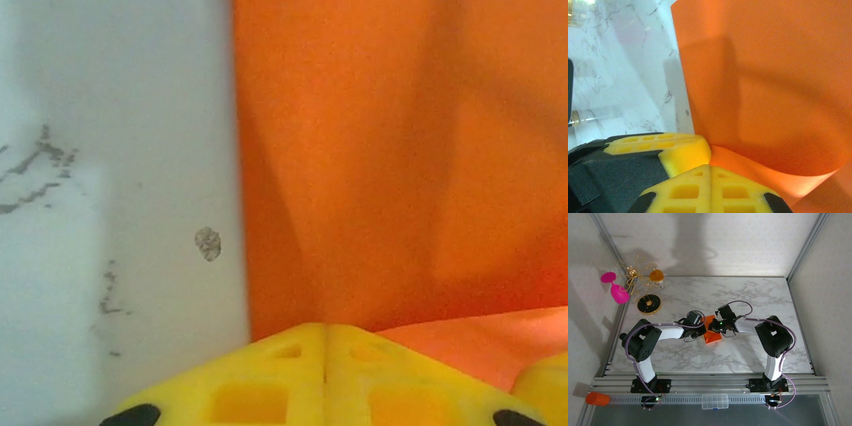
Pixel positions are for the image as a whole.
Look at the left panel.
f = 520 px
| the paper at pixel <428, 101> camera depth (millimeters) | 93 |
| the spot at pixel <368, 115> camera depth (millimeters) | 87 |
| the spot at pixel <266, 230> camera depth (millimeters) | 84 |
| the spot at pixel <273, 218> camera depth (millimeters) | 84 |
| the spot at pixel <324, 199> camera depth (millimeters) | 87 |
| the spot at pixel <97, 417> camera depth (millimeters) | 78 |
